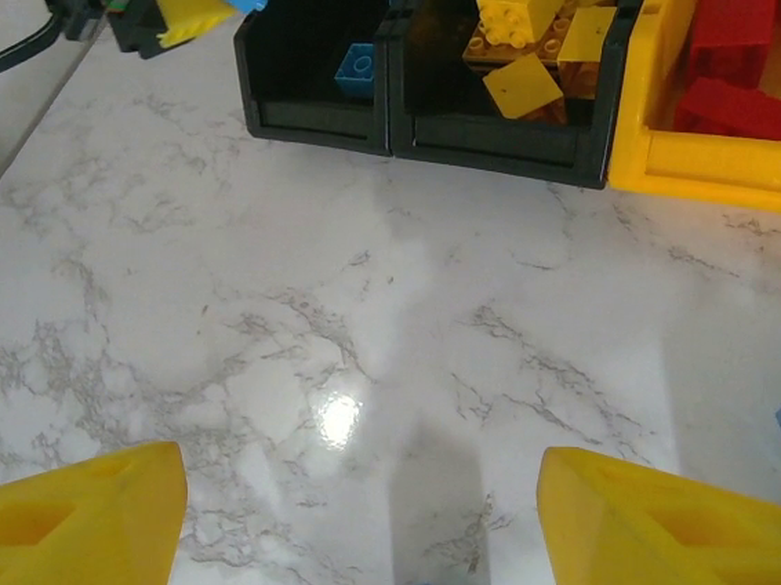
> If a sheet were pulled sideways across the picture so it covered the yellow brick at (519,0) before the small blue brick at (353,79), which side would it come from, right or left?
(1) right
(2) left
1
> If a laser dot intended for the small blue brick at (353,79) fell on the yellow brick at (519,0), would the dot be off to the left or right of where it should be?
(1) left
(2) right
2
